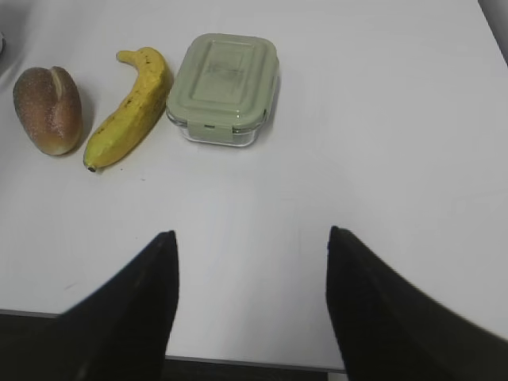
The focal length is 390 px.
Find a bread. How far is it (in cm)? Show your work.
Location: (46, 95)
Edge pixels: (40, 67), (57, 155)
Apparent size = sqrt((57 - 40)^2 + (155 - 67)^2) = 90 px
Physical size ≈ 9.8 cm
Depth = focal length * physical size / apparent size = 390 * 9.8 / 90 = 42.5 cm
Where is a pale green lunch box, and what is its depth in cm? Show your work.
Location: (219, 102)
Edge pixels: (174, 82), (274, 95)
Apparent size = sqrt((274 - 174)^2 + (95 - 82)^2) = 101 px
Physical size ≈ 10.5 cm
Depth = focal length * physical size / apparent size = 390 * 10.5 / 101 = 40.5 cm
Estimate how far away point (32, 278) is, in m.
0.353
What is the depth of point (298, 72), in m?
0.502
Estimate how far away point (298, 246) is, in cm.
36.7
